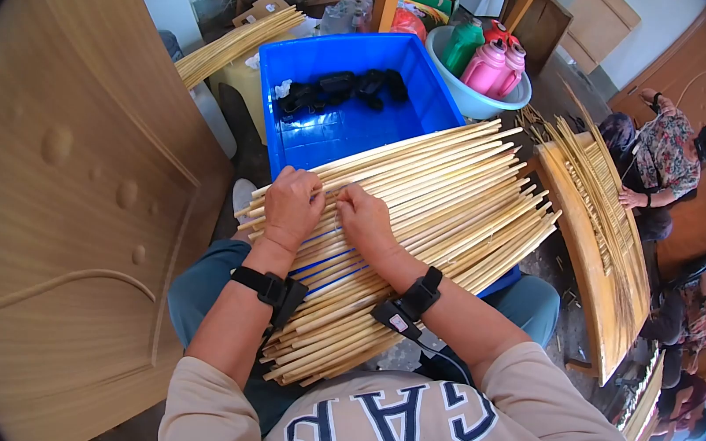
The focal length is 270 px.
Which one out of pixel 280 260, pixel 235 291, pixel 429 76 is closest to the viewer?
pixel 235 291

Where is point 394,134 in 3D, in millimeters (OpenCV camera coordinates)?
(109, -225, 677)

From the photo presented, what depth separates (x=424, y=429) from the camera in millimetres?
190

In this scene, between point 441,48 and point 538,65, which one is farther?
point 538,65

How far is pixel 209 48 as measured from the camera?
51.4 cm

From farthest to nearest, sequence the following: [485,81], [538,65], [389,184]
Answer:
1. [538,65]
2. [485,81]
3. [389,184]

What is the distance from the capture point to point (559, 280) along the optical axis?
876 millimetres

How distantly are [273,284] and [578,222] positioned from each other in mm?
903

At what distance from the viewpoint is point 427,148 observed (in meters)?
0.46

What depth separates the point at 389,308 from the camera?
33.0 cm

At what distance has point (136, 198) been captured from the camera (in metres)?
0.38

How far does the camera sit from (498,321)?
0.917 feet

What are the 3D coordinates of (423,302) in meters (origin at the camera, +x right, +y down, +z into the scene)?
(0.086, 0.101, 0.314)

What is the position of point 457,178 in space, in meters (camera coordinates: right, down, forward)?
(0.187, -0.076, 0.458)

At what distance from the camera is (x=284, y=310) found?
33.8cm

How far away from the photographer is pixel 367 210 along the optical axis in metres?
0.35

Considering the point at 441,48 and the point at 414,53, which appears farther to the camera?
the point at 441,48

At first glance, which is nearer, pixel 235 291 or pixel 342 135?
pixel 235 291

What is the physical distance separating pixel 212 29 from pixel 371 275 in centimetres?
136.4

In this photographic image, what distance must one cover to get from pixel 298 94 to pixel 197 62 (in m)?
0.29

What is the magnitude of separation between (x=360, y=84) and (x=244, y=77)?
1.049ft

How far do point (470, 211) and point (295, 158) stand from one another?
0.40m

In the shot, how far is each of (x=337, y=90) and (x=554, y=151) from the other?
0.73 m
